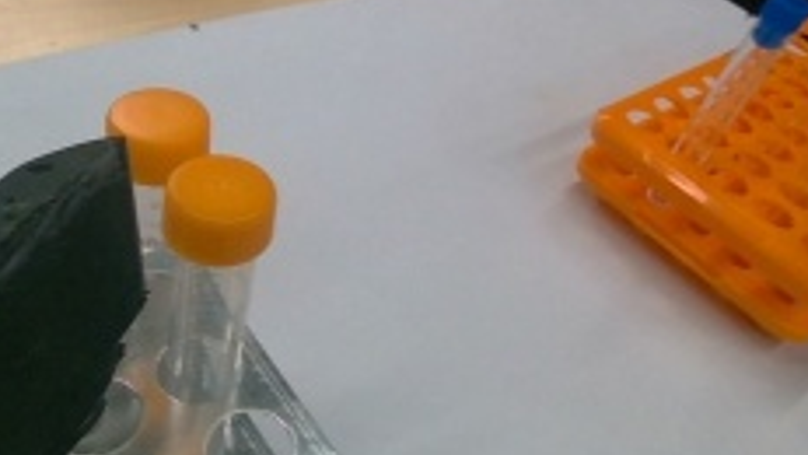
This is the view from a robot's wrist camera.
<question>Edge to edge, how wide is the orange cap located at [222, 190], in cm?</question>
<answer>1.9 centimeters</answer>
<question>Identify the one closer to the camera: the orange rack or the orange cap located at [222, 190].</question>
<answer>The orange cap</answer>
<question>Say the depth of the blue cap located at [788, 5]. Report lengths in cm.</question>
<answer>28.1 centimeters</answer>
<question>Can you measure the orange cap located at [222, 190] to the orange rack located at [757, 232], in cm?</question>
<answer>23.1 centimeters</answer>
